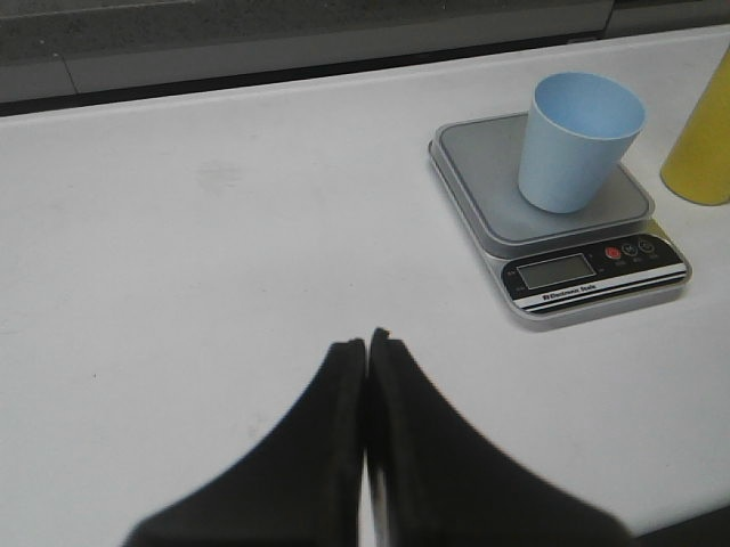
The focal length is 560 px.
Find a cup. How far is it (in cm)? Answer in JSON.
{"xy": [584, 119], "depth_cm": 42.1}
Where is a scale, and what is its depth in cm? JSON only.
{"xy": [597, 261], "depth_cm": 42.3}
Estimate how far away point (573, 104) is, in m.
0.42
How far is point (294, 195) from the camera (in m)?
0.49
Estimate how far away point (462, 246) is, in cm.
45.7
